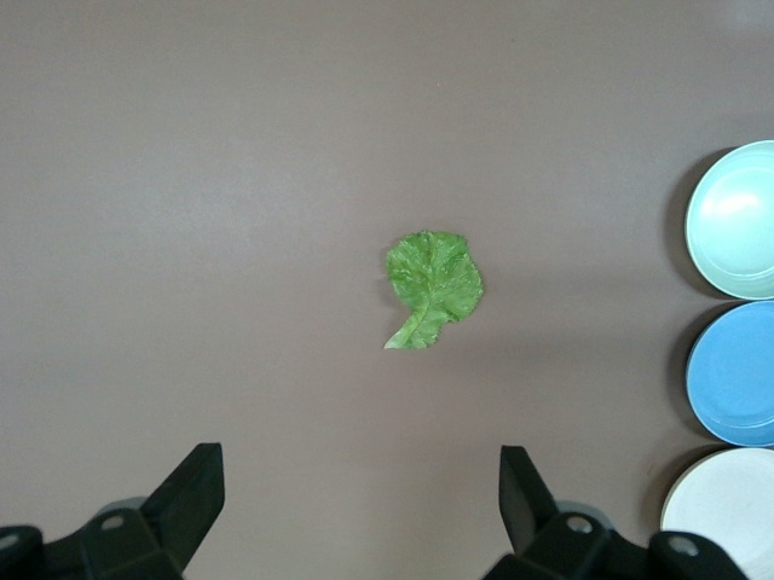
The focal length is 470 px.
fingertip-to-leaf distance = 44.6 cm.
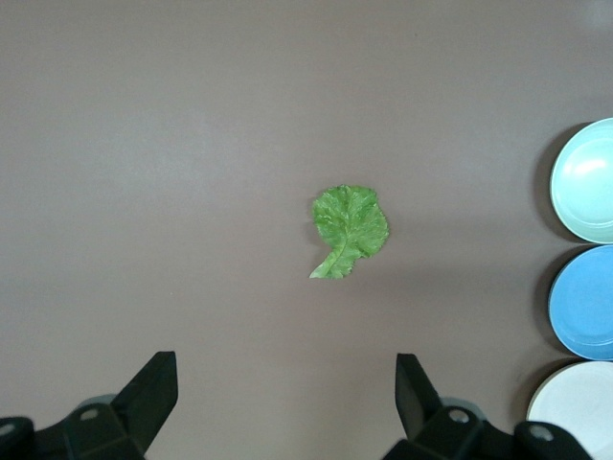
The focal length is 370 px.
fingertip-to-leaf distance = 44.6 cm.
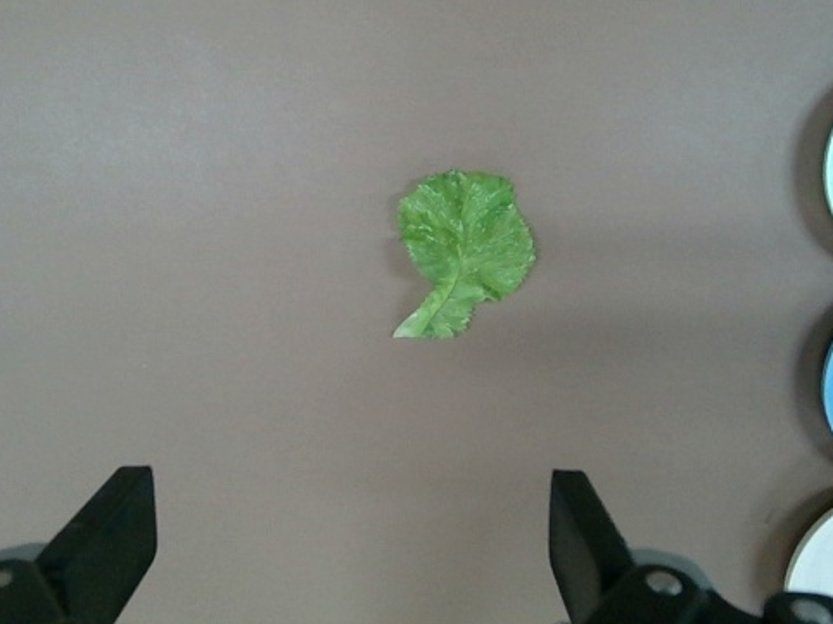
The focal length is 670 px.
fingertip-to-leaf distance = 44.8 cm.
